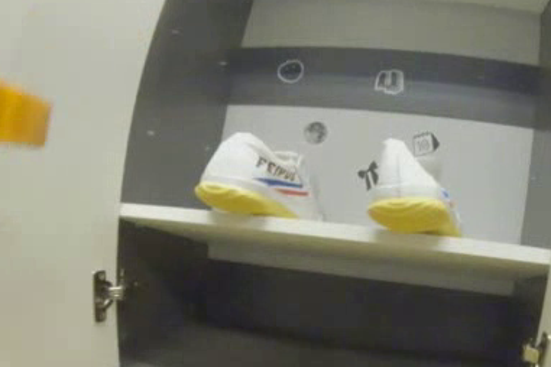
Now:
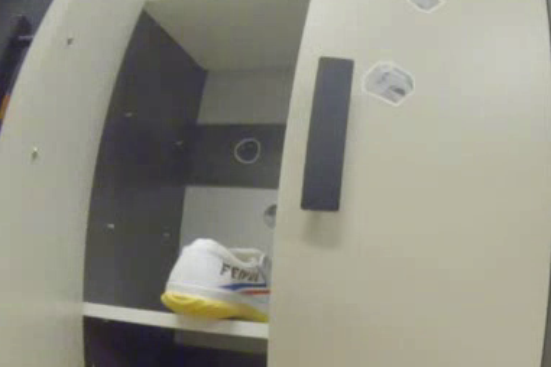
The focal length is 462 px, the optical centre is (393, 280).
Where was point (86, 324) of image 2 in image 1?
[120, 225]
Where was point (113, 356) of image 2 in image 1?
[144, 261]
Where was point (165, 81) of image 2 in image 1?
[212, 6]
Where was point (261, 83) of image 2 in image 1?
[305, 10]
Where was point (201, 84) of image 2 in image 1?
[247, 11]
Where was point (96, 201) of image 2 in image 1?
[138, 110]
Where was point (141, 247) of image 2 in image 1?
[180, 157]
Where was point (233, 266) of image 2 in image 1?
[270, 161]
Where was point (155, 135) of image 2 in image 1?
[200, 54]
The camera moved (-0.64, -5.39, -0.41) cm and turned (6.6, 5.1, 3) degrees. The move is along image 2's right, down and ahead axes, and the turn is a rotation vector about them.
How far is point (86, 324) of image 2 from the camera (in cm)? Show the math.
Match in image 1: (120, 225)
Lens distortion: too large to triangulate
Depth by eye ≈ 42.4 cm
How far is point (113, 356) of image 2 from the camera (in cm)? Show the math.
Match in image 1: (144, 261)
Lens distortion: too large to triangulate
Depth by eye ≈ 48.0 cm
